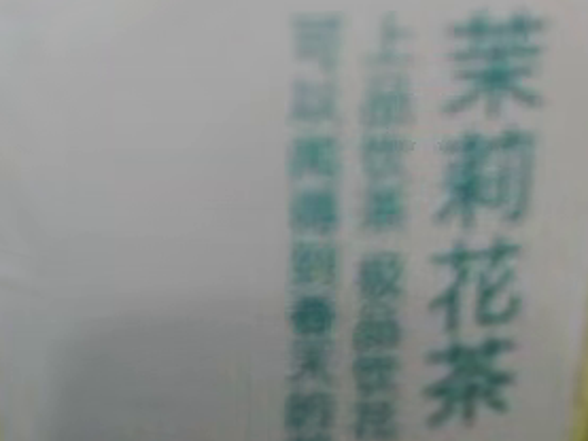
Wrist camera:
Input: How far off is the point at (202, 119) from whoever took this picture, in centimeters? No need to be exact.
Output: Approximately 6 centimeters
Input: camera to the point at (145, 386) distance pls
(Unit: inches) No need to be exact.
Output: Approximately 3 inches
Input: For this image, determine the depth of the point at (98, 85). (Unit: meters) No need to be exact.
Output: Approximately 0.06 meters
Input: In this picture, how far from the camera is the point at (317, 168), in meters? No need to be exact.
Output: Approximately 0.06 meters
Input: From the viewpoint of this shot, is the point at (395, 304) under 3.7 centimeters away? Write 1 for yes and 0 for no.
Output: 0
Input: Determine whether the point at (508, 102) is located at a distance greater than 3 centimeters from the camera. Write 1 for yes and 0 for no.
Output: 1
